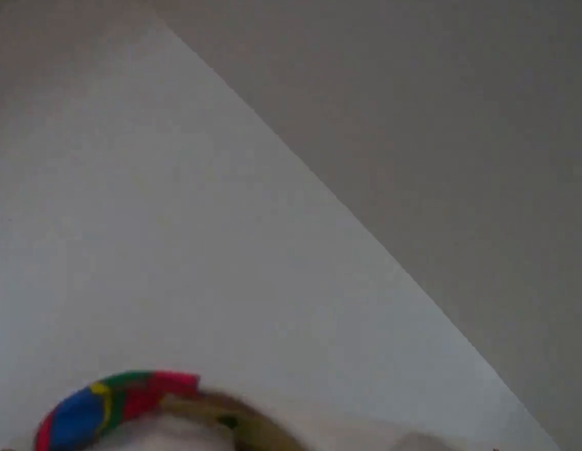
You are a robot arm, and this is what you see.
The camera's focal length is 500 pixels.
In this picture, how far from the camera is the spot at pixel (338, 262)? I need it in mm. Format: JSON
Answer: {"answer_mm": 612}
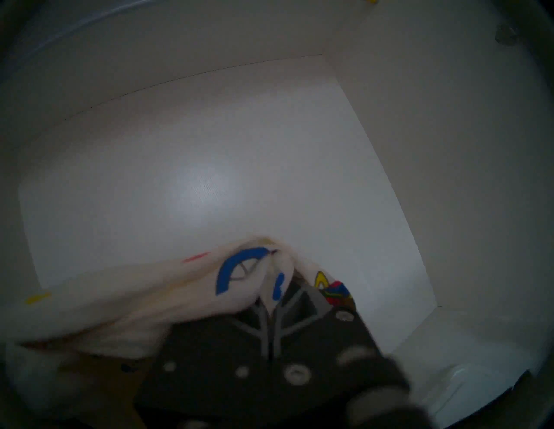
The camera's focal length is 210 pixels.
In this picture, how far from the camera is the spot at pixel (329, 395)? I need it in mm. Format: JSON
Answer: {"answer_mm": 42}
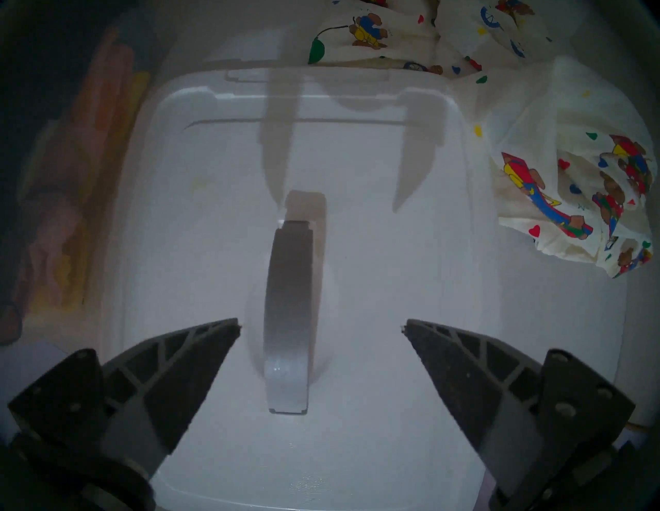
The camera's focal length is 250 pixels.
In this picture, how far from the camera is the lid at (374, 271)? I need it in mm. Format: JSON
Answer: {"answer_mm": 178}
